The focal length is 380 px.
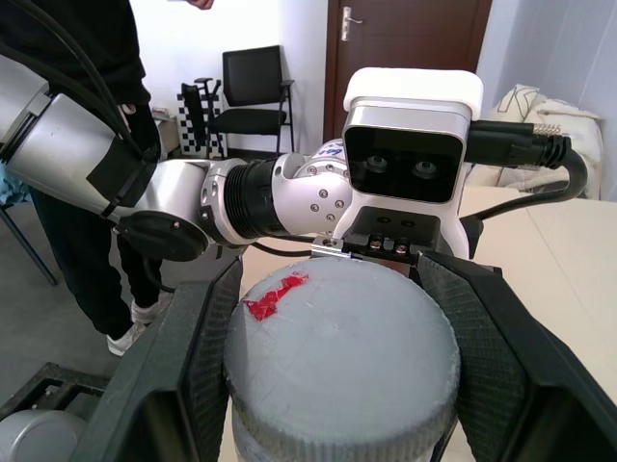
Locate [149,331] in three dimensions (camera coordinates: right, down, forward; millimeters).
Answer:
(-27, 19, 68)

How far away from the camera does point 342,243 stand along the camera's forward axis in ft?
0.513

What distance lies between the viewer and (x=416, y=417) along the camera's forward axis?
6.3 centimetres

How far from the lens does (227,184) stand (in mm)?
267

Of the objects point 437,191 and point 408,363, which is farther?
point 437,191

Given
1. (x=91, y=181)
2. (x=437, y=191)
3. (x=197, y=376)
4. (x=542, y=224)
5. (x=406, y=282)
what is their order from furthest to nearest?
(x=542, y=224) → (x=91, y=181) → (x=437, y=191) → (x=406, y=282) → (x=197, y=376)

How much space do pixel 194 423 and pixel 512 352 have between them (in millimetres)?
53

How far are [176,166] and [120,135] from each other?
45 mm

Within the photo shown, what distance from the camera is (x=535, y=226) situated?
56.6cm

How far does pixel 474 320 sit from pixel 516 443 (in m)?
0.021

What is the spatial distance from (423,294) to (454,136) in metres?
0.062

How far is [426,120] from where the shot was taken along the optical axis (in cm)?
12.5

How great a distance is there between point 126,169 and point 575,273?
1.685 ft

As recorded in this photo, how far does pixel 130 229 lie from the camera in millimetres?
279

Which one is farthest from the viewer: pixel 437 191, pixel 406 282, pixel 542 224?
pixel 542 224

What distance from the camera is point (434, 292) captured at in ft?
0.314

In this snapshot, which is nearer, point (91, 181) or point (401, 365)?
point (401, 365)

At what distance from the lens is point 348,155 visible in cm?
14.8

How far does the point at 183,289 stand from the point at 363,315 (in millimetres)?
37

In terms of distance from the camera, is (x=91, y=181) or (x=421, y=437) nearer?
(x=421, y=437)

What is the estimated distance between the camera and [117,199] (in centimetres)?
27.3

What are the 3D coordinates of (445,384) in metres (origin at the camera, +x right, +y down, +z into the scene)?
(0.026, 0.029, 0.068)

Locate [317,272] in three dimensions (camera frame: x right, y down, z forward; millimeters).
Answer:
(4, 11, 90)
